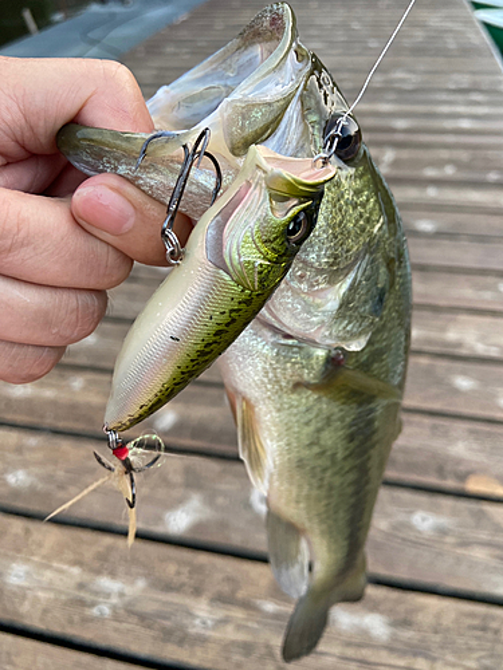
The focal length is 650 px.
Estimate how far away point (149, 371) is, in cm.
12.7
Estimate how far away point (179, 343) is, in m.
0.12
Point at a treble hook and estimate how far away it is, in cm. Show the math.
Position in the image: (181, 185)
Opposite edges: (169, 264), (204, 129)
Size in pixels = sqrt((204 - 169)**2 + (264 - 129)**2) = 139 px
Actual size ~ 2.7 cm
Depth = focal length * actual size / size in pixels = 650 * 2.7 / 139 = 12.6 cm
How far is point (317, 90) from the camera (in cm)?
14.6
